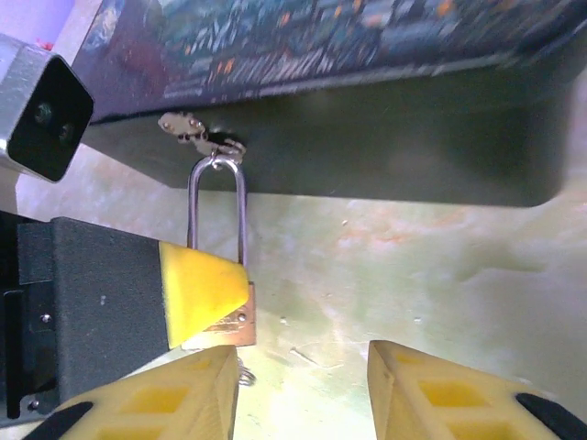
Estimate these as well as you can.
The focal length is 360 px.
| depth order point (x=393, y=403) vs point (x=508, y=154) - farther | Point (x=508, y=154). |
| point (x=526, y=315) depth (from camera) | 12.3 cm. |
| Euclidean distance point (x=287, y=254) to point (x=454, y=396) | 12.2 cm. |
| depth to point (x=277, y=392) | 16.3 cm. |
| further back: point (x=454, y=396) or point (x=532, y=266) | Point (x=532, y=266). |
